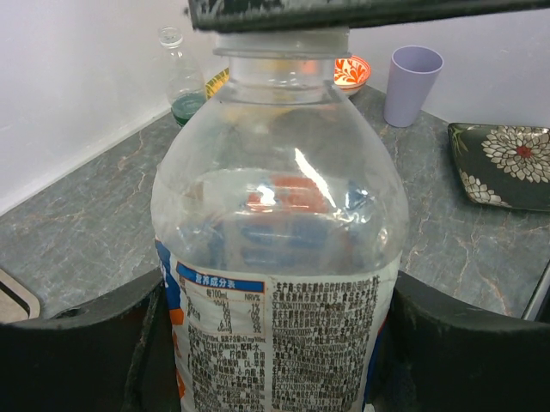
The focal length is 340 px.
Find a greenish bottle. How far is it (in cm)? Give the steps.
Pixel: (179, 81)
Edge pixels: (169, 77), (201, 73)
Size in pixels = √((201 - 169)² + (77 - 73)²) = 32 px
True size ≈ 4.9 cm
Distance = focal length × true size / size in pixels = 340 × 4.9 / 32 = 52.1 cm
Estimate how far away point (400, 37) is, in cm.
67.6
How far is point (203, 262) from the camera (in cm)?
7.4
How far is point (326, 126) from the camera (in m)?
0.081
